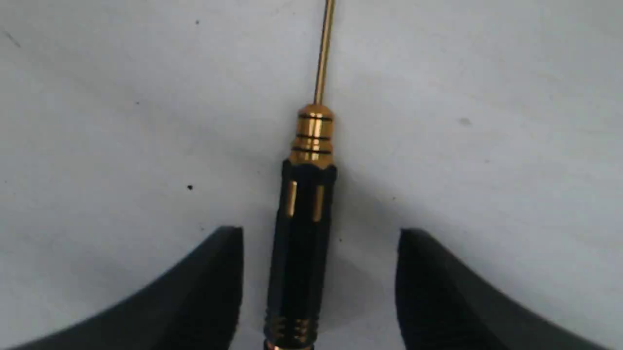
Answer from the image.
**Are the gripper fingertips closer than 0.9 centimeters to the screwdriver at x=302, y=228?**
no

